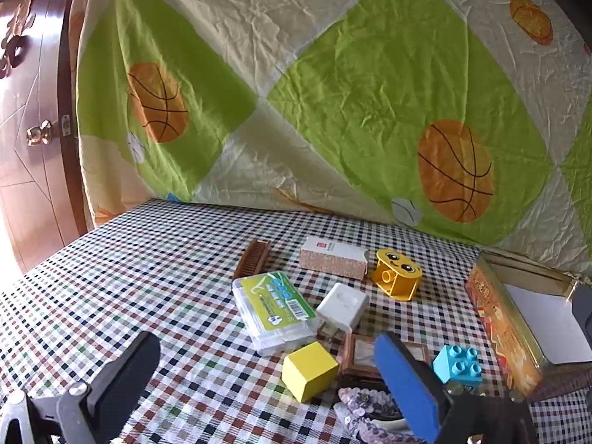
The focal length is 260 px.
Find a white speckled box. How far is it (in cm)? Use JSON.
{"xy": [333, 256], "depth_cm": 28.1}
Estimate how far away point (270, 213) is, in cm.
45.1
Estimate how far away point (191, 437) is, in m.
0.13
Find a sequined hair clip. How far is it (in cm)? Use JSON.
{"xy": [375, 418], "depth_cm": 11.7}
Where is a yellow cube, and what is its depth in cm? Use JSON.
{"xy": [309, 369], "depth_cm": 15.2}
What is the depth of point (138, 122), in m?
0.40
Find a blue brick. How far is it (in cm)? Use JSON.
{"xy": [457, 364], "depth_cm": 13.2}
